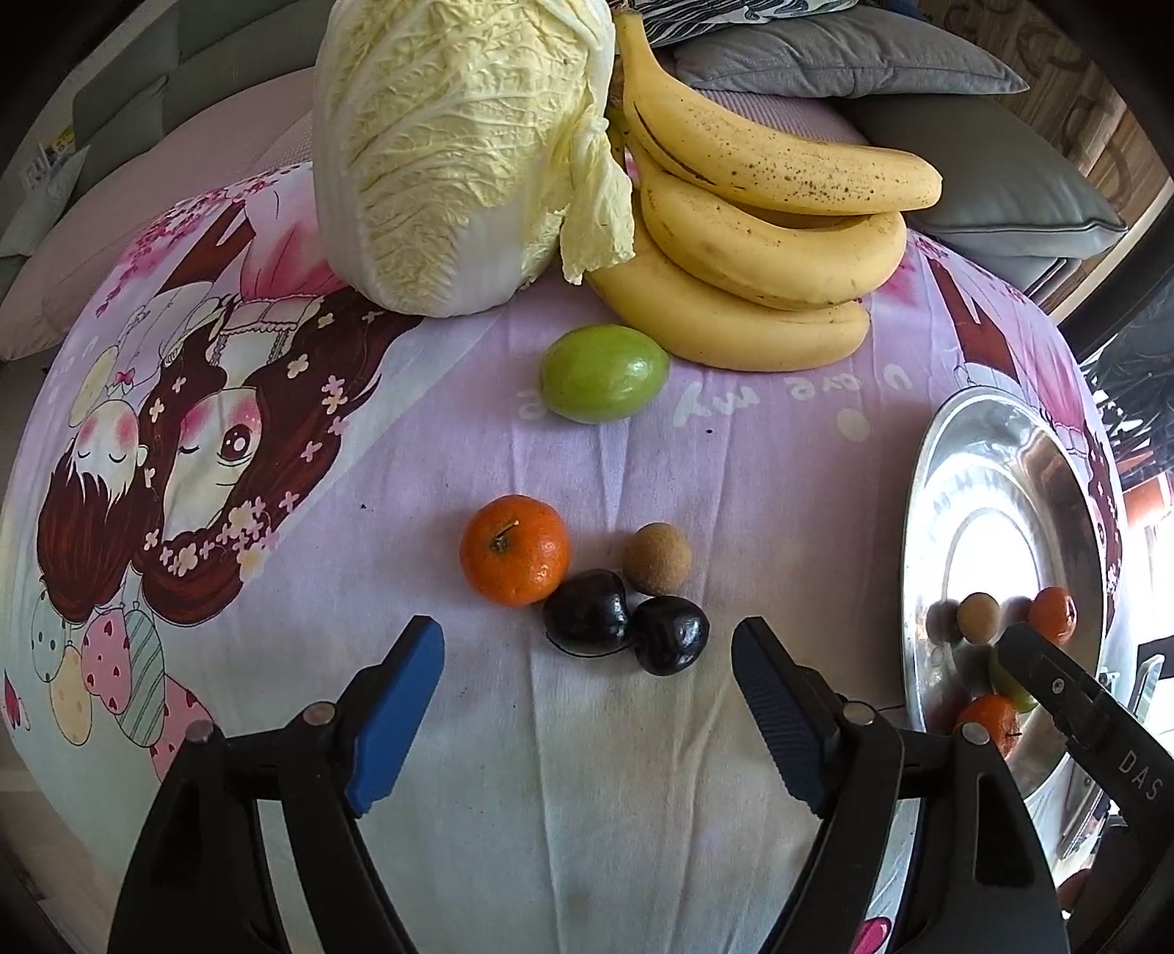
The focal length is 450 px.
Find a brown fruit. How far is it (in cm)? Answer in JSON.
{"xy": [658, 558], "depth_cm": 15.1}
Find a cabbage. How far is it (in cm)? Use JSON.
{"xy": [462, 150], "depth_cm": 9.5}
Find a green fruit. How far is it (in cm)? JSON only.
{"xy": [601, 372], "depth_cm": 15.8}
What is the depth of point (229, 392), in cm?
18.0
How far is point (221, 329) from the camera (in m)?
0.18
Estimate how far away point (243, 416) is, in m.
0.17
